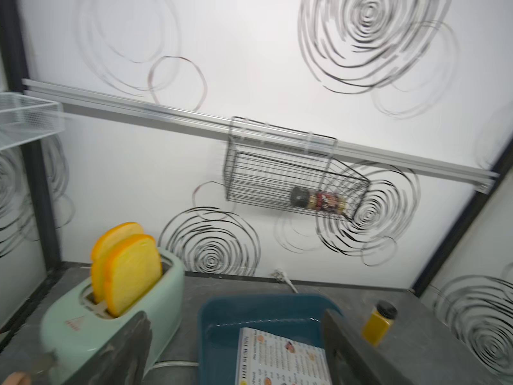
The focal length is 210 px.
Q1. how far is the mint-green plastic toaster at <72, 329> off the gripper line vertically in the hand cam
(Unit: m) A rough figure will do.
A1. 0.19 meters down

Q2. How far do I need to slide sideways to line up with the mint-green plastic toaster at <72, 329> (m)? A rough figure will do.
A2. 0.22 meters to the left

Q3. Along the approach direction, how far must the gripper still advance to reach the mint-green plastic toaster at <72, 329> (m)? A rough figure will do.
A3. ~0.12 meters

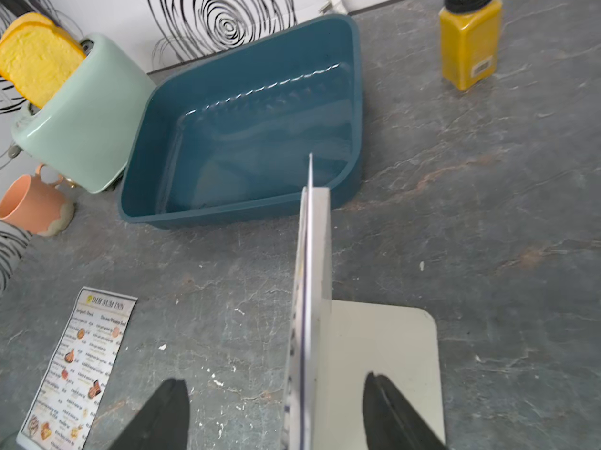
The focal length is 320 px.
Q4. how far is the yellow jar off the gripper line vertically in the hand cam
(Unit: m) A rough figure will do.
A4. 0.08 meters up

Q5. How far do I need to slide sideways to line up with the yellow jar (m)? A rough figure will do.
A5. 0.19 meters to the right

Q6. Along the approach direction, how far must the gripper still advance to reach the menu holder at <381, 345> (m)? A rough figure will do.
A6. ~0.15 meters

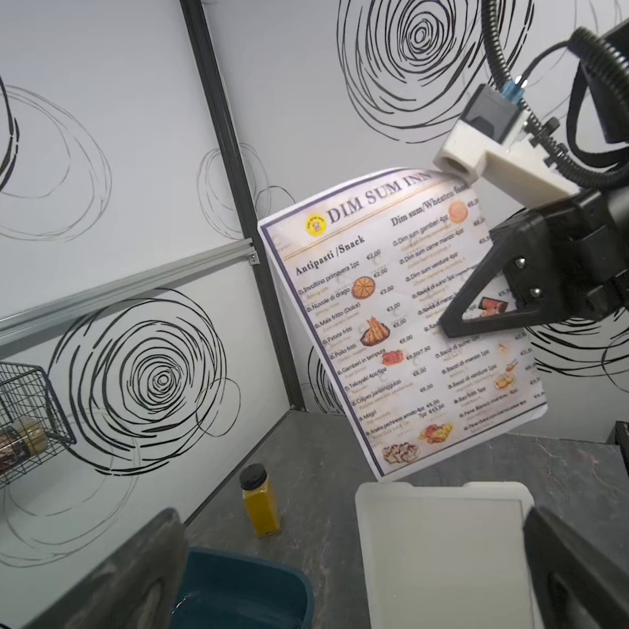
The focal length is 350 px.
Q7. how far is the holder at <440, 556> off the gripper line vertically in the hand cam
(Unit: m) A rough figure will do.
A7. 0.27 meters down

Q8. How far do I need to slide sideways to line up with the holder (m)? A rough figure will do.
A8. 0.09 meters to the right

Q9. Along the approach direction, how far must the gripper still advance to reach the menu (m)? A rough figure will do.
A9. ~0.16 meters

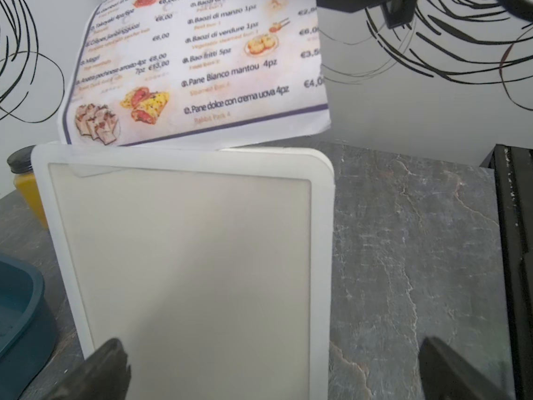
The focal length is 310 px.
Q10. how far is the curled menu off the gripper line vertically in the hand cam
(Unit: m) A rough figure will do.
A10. 0.06 meters up

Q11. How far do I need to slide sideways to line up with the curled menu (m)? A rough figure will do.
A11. 0.04 meters to the left

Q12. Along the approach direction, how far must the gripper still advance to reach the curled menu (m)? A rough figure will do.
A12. ~0.11 meters

